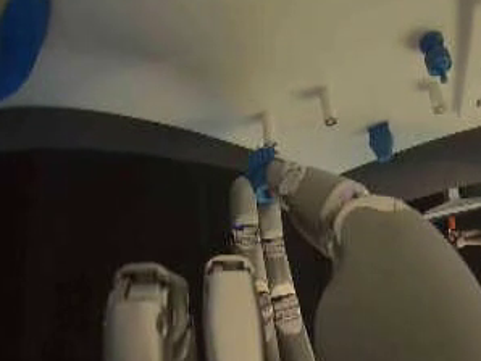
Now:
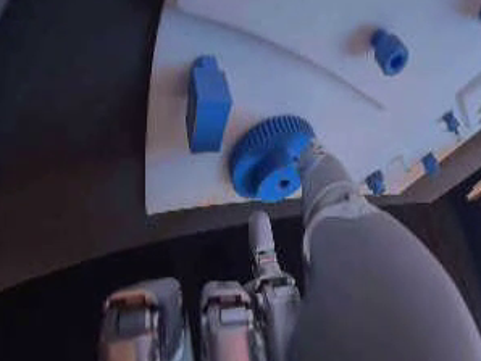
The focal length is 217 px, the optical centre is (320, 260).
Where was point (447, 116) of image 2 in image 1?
[431, 40]
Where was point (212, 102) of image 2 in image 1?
moved
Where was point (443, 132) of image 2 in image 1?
[413, 88]
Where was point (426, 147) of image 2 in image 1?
[379, 104]
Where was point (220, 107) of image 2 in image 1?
moved
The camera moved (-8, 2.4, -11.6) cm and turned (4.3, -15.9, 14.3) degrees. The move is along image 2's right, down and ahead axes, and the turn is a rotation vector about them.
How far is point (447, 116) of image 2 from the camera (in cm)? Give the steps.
Same point in image 1: (431, 40)
Lens distortion: too large to triangulate
Depth ~ 18.7 cm
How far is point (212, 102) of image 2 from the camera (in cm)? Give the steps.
Same point in image 1: it moved, so can't triangulate
Depth ~ 6.0 cm
